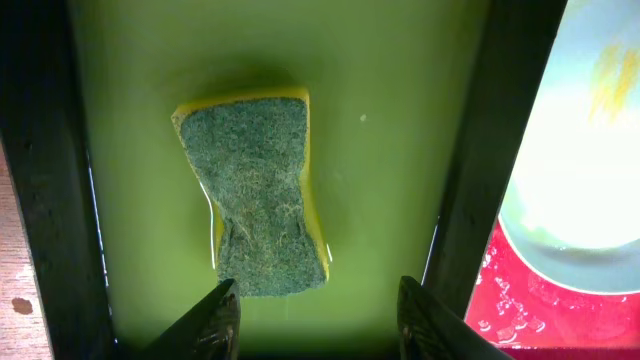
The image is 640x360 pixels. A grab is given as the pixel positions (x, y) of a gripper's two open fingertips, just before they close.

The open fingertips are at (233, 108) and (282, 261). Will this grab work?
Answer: No

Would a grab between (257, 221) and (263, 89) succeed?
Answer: No

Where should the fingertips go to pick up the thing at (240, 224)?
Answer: [[187, 207], [333, 184]]

